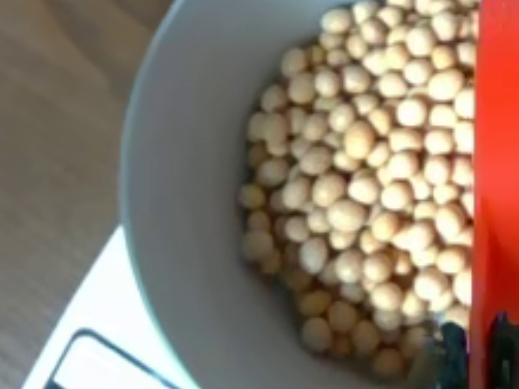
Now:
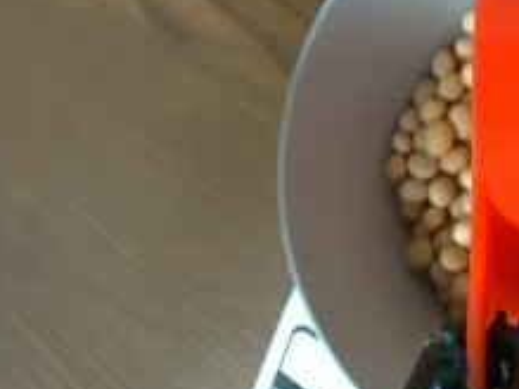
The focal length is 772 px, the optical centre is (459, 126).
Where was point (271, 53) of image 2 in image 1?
[60, 21]
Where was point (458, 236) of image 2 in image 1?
[300, 234]
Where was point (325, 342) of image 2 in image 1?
[165, 341]
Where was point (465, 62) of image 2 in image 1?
[318, 58]
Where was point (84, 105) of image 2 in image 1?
out of view
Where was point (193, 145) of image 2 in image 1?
out of view
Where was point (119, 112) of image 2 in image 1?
out of view
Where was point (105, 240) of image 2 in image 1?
out of view
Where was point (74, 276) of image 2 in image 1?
out of view
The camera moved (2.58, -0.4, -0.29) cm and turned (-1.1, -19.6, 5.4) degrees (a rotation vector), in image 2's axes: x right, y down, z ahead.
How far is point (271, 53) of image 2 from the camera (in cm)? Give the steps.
Same point in image 1: (60, 21)
Lens distortion: small
Corrected for the turn = (60, 21) rotated by (1.1, 19.6, -5.4) degrees = (346, 40)
Disparity in x = 346 - 271 = 75 px
Pixels from centre = 346 - 459 = -113 px
Depth = (focal length · move right - pixels from centre · move ahead) / disparity = (772 · 2.58 - (-113) · (-0.29)) / 75 = (1991.76 - 32.77) / 75 = 1958.99 / 75 = 26.1 cm
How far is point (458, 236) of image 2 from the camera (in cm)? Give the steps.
Same point in image 1: (300, 234)
Lens distortion: small
Corrected for the turn = (300, 234) rotated by (1.1, 19.6, -5.4) degrees = (577, 220)
Disparity in x = 577 - 458 = 119 px
Pixels from centre = 577 - 459 = 118 px
Depth = (focal length · move right - pixels from centre · move ahead) / disparity = (772 · 2.58 - 118 · (-0.29)) / 119 = (1991.76 - (-34.22)) / 119 = 2025.98 / 119 = 17.0 cm
